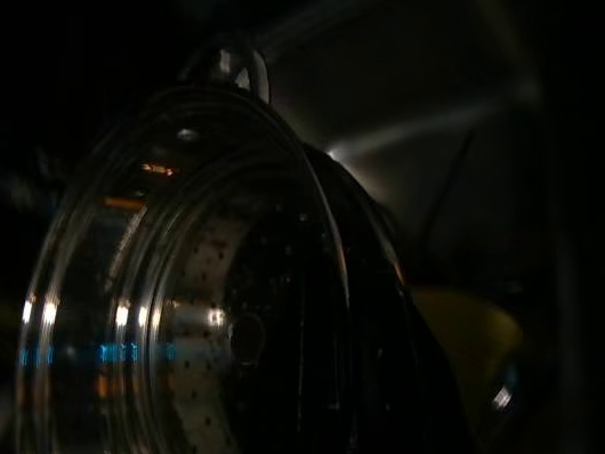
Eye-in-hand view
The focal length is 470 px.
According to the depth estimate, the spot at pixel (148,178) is 187 mm from the camera.
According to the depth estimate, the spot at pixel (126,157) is 183 mm from the camera.
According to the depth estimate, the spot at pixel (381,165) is 552 mm from the camera.
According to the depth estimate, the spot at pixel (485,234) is 459 mm from the camera.
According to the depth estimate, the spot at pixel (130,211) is 194 mm from the camera.
